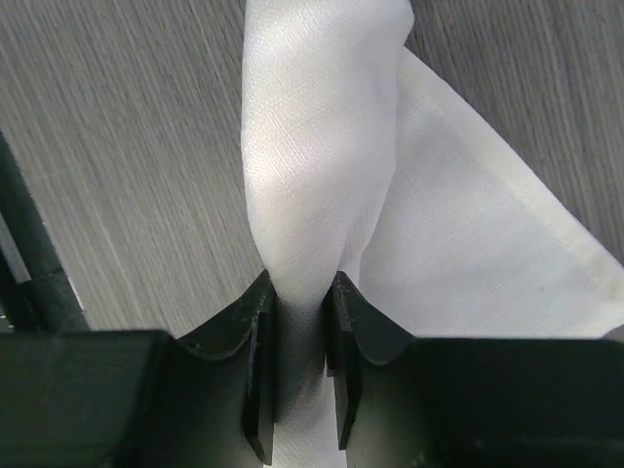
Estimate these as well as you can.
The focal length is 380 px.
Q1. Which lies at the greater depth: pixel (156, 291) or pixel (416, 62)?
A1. Pixel (156, 291)

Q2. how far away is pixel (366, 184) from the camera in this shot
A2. 12.7 cm

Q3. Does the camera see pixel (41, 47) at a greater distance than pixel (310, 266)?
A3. Yes

